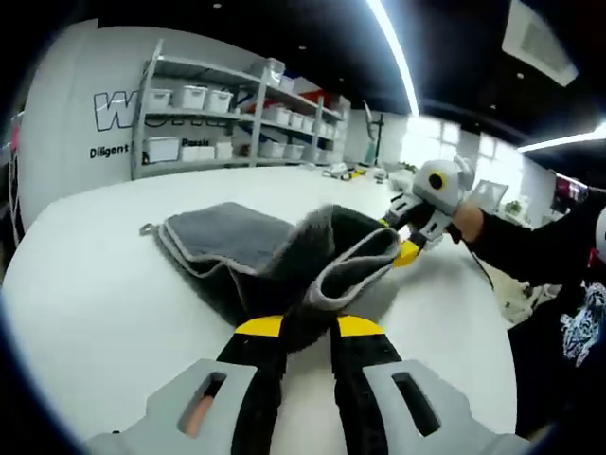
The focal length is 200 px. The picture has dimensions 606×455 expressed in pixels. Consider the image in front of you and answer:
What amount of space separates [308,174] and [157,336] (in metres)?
1.14

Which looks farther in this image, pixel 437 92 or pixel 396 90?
pixel 396 90

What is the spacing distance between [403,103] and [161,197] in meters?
6.14

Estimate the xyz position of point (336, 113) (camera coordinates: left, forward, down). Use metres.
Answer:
(-0.668, 3.927, -2.541)

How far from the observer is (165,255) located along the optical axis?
8.64 inches

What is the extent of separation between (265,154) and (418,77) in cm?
361.0

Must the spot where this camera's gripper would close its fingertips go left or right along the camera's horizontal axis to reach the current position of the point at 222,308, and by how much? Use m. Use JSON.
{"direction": "left", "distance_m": 0.076}

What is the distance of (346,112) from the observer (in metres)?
4.73

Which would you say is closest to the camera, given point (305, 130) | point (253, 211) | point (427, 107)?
point (253, 211)

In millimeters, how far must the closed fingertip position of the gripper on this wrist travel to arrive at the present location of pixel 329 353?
56

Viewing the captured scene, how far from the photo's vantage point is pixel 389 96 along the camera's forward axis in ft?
13.62

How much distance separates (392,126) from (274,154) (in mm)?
4425

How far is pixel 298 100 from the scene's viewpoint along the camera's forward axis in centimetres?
295.7

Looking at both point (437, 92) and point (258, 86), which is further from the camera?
point (437, 92)

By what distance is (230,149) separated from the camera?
2.44 m

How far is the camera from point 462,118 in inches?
149.03

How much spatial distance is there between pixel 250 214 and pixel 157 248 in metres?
0.17

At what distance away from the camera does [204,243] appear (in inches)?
9.08

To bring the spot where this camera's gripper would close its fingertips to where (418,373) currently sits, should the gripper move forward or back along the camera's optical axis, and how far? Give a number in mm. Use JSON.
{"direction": "back", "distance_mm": 76}

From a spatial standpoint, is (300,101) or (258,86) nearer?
(258,86)

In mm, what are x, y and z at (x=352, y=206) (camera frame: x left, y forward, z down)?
(-137, 586, -64)

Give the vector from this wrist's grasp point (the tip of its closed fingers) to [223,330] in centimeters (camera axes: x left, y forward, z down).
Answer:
(6.7, 1.8, 3.5)

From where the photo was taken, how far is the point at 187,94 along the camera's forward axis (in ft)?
4.51

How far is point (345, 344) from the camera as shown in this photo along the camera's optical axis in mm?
76

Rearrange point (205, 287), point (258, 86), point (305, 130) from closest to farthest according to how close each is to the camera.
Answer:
point (205, 287) → point (258, 86) → point (305, 130)

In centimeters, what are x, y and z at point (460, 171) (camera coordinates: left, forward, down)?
(-21.5, 21.2, -7.9)
